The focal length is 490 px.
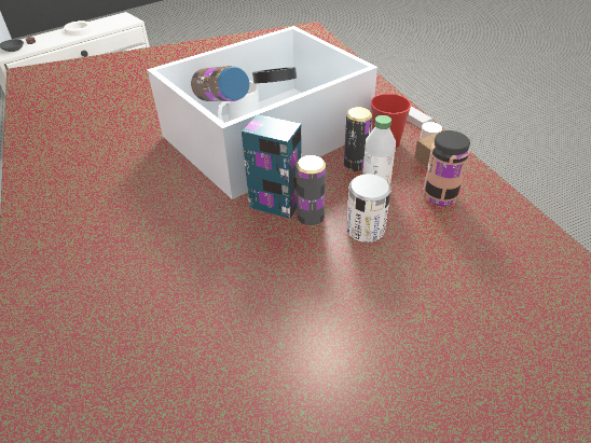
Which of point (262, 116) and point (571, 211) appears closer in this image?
point (262, 116)

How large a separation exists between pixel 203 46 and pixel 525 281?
1.198 m

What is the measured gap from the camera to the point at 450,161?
2.915 ft

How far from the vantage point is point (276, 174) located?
889mm

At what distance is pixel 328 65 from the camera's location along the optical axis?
1.172m

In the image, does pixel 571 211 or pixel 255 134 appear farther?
pixel 571 211

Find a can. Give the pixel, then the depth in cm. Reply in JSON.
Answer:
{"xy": [311, 190], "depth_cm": 87.1}

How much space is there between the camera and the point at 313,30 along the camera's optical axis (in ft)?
5.380

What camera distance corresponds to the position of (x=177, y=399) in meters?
0.694

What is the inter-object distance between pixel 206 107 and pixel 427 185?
0.571 m

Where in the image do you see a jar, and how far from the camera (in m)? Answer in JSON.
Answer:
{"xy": [220, 83], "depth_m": 0.982}

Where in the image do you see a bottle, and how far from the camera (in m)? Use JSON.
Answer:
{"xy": [380, 150], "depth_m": 0.917}

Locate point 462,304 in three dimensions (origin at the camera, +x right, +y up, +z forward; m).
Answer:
(0.276, -0.136, 0.793)

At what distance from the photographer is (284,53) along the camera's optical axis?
124.5cm

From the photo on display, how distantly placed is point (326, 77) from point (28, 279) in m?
0.777

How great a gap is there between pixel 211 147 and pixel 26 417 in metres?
0.528

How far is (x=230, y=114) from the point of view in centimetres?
114.8

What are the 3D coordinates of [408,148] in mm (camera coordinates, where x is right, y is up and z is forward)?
(266, 174, 1122)

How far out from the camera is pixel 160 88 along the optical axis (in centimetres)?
104.6

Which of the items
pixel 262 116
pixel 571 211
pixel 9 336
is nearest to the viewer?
pixel 9 336
